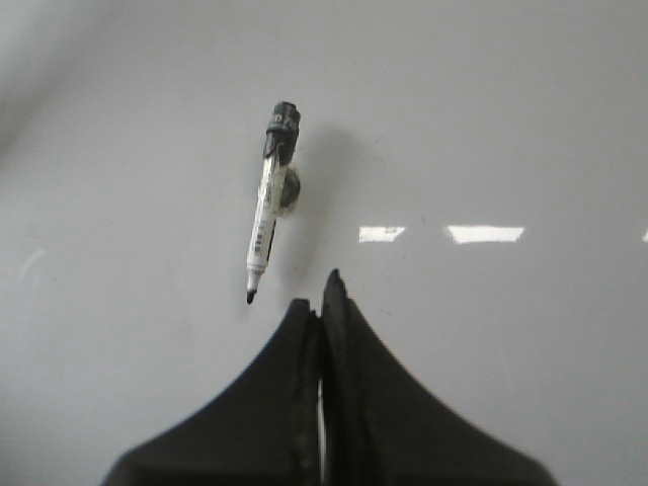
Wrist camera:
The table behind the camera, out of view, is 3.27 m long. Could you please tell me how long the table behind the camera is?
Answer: The table behind the camera is 3.27 m long.
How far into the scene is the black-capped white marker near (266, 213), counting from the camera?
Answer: ~33.6 cm.
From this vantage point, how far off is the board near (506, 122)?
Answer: ~36.5 cm.
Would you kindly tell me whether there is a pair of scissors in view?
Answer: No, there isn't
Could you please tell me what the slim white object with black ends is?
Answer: A marker pen
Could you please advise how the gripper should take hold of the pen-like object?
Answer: Gently, around its white barrel
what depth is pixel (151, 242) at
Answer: ~36.0 cm.
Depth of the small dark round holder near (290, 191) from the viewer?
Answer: ~35.0 cm.
